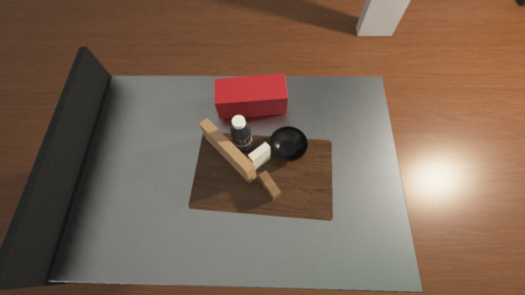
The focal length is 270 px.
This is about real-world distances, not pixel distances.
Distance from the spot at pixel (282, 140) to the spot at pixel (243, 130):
14.5 centimeters
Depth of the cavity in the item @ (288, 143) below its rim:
2.9 centimeters
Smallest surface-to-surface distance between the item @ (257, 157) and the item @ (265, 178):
2.7 centimeters
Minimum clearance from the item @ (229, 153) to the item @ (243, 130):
1.3 centimeters
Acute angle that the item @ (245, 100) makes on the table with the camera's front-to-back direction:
89 deg
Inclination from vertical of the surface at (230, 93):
90 deg
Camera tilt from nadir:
24 deg
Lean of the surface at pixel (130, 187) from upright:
90 deg
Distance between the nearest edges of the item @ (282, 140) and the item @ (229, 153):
6.5 centimeters
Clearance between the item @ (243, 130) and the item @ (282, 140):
4.5 centimeters
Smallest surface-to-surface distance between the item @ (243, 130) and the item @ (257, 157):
3.4 centimeters
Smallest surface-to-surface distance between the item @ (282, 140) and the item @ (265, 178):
4.6 centimeters
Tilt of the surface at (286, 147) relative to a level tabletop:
0 deg
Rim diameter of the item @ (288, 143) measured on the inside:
9.6 centimeters
